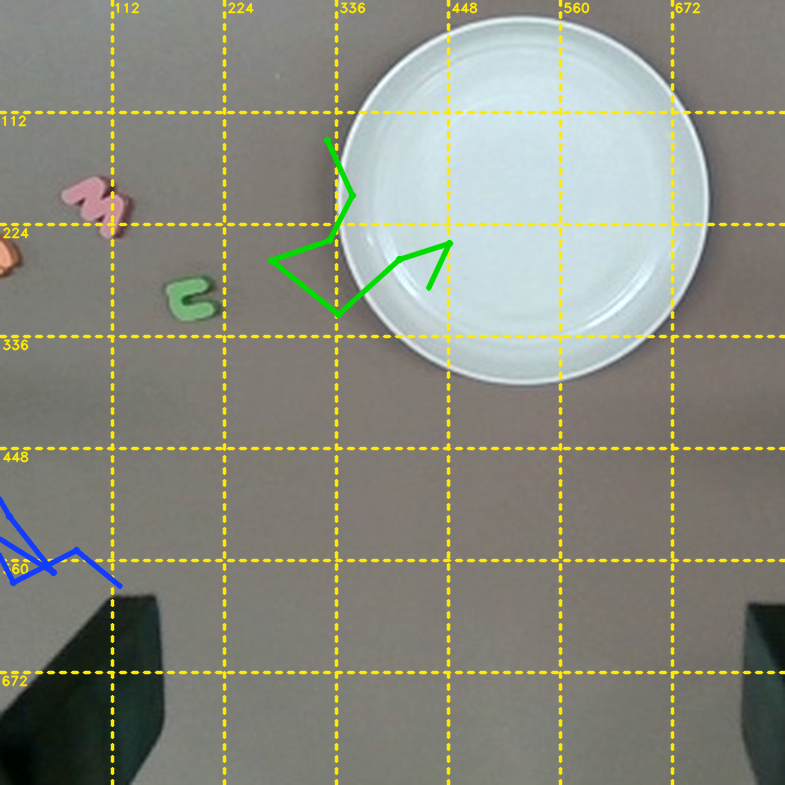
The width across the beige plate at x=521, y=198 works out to 0.201 metres.
